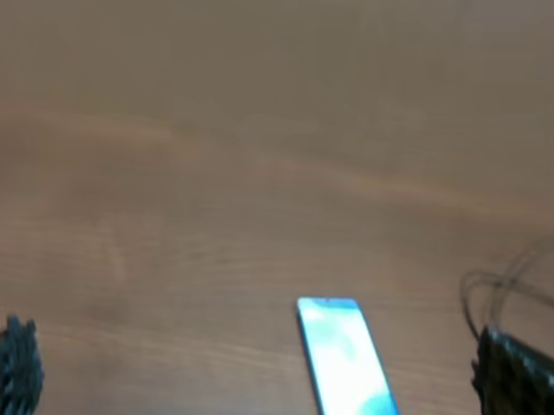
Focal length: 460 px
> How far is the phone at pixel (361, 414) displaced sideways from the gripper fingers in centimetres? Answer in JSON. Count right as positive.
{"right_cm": 8.9}
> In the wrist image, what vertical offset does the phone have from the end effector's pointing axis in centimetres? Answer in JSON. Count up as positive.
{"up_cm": -29.1}
